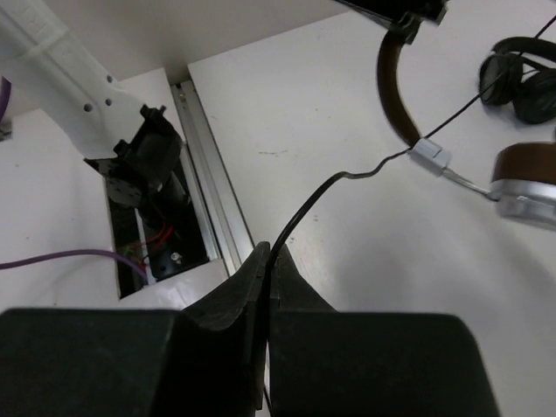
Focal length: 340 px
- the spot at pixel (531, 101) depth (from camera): 43.1 cm
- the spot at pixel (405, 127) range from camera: 24.1 cm
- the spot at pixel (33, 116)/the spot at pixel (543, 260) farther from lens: The spot at pixel (33, 116)
